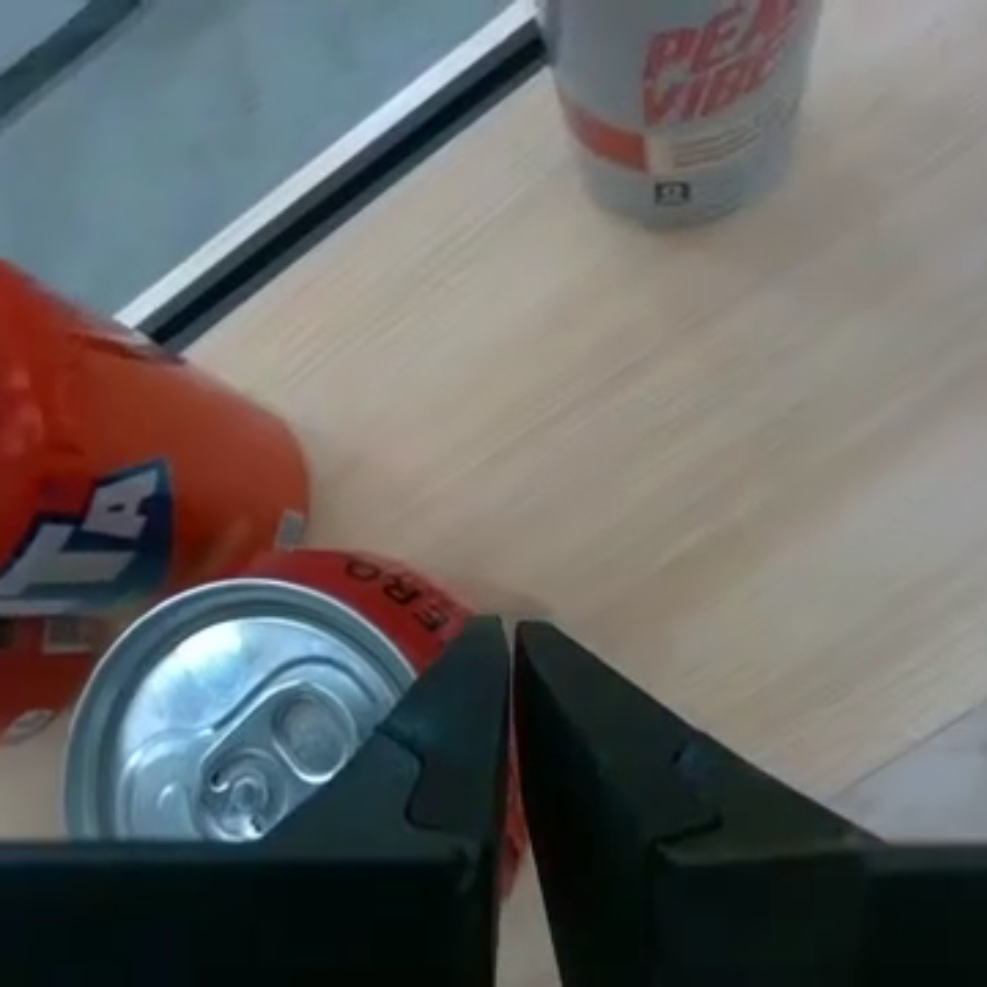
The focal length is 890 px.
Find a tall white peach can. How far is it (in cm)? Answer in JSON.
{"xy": [681, 97], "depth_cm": 17.1}
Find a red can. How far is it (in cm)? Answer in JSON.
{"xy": [270, 719], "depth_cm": 13.8}
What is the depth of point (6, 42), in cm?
146.7
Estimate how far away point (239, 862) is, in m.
0.034
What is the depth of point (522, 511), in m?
0.229
